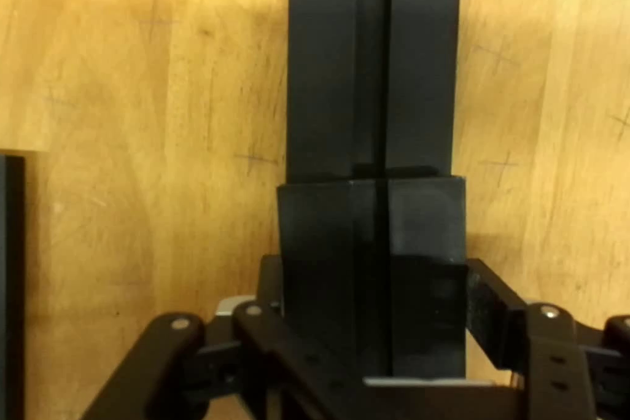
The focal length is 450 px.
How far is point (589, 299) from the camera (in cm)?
19.3
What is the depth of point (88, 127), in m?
0.183
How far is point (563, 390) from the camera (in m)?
0.083
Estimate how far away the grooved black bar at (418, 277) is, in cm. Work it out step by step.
Physical span ≈ 2.5 cm
Edges: (391, 278), (465, 276)
Apparent span = √((465 - 391)² + (278 - 276)²) = 74 px
Depth = focal length × physical span / apparent span = 450 × 2.5 / 74 = 15.2 cm
